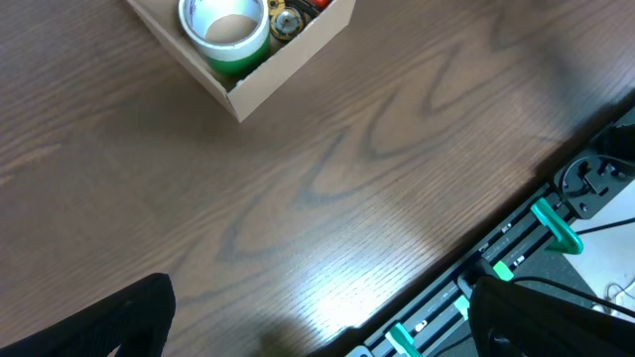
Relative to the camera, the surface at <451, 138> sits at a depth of 16 inches.
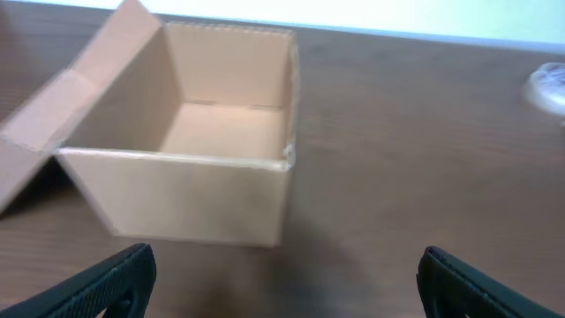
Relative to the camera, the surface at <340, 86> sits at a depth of 17 inches.
